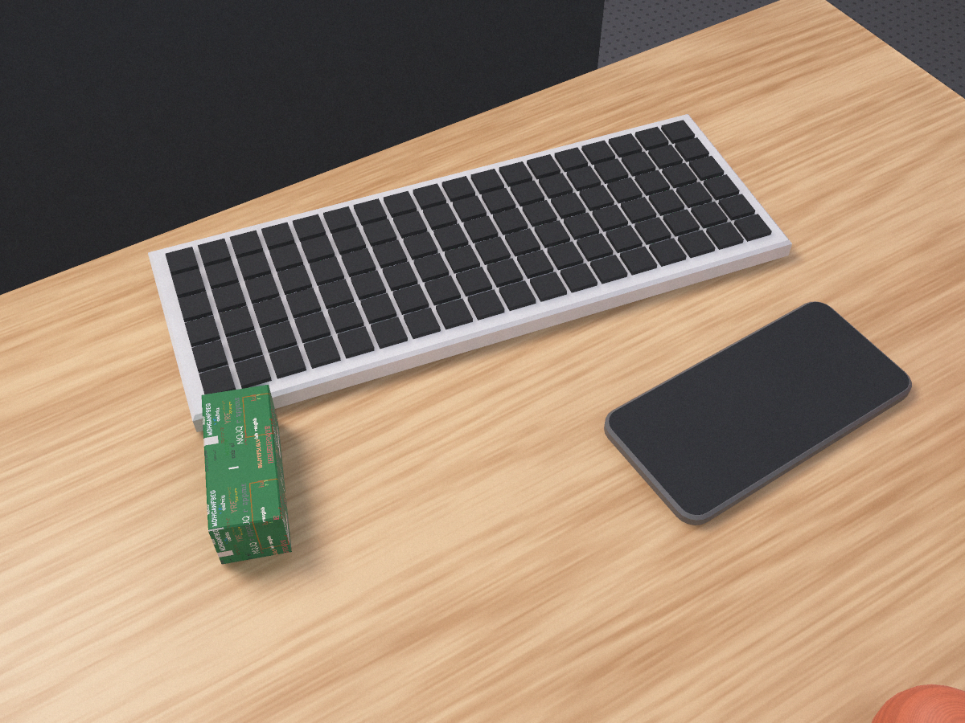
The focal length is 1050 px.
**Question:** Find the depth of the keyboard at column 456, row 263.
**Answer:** 60.7 centimetres

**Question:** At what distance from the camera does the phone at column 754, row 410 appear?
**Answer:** 55.3 centimetres

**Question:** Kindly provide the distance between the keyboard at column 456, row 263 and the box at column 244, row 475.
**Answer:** 18.4 centimetres

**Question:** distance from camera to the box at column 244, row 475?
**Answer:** 49.7 centimetres

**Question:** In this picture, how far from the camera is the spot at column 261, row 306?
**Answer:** 58.6 centimetres

